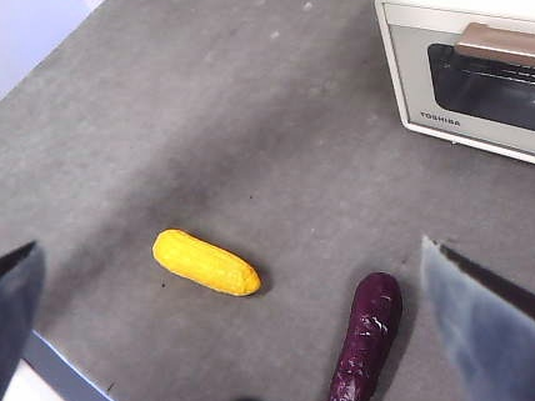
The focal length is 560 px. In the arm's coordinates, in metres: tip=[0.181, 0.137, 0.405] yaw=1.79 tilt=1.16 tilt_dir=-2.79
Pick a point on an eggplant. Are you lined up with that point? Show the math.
Eggplant: at (364, 342)
Going straight down, the gripper lands: below the picture
Offset right in the picture ≈ 0.006 m
Offset up in the picture ≈ 0.136 m
Picture right, in the arm's axes = (cos(yaw), sin(yaw)) = (cos(1.79), sin(1.79)) = (-0.217, 0.976)
Picture up, in the arm's axes = (-sin(yaw), cos(yaw)) = (-0.976, -0.217)
Move = offset right * picture right + offset up * picture up = 0.006 * (-0.217, 0.976) + 0.136 * (-0.976, -0.217) = (-0.134, -0.024) m
Target = tip + move = (0.181, 0.137) + (-0.134, -0.024) = (0.047, 0.113) m
Distance to move = sqrt((-0.134)^2 + (-0.024)^2) = 0.136 m
Lined up (within 0.02 m)? 0.136 >= 0.02, so no
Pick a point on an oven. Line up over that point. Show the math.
Oven: at (511, 11)
Going straight down, the gripper lands: below the picture
Offset right in the picture ≈ 0.159 m
Offset up in the picture ≈ 0.289 m
Picture right, in the arm's axes = (cos(yaw), sin(yaw)) = (cos(1.79), sin(1.79)) = (-0.217, 0.976)
Picture up, in the arm's axes = (-sin(yaw), cos(yaw)) = (-0.976, -0.217)
Move = offset right * picture right + offset up * picture up = 0.159 * (-0.217, 0.976) + 0.289 * (-0.976, -0.217) = (-0.317, 0.092) m
Target = tip + move = (0.181, 0.137) + (-0.317, 0.092) = (-0.136, 0.229) m
Distance to move = sqrt((-0.317)^2 + 0.092^2) = 0.330 m
Lined up to begin with (within 0.02 m)? 0.330 >= 0.02, so no
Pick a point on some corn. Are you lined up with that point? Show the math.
Corn: at (205, 264)
Going straight down, the gripper lands: below the picture
Offset right in the picture ≈ -0.139 m
Offset up in the picture ≈ 0.239 m
Picture right, in the arm's axes = (cos(yaw), sin(yaw)) = (cos(1.79), sin(1.79)) = (-0.217, 0.976)
Picture up, in the arm's axes = (-sin(yaw), cos(yaw)) = (-0.976, -0.217)
Move = offset right * picture right + offset up * picture up = -0.139 * (-0.217, 0.976) + 0.239 * (-0.976, -0.217) = (-0.203, -0.188) m
Target = tip + move = (0.181, 0.137) + (-0.203, -0.188) = (-0.022, -0.051) m
Distance to move = sqrt((-0.203)^2 + (-0.188)^2) = 0.277 m
Lined up (within 0.02 m)? 0.277 >= 0.02, so no
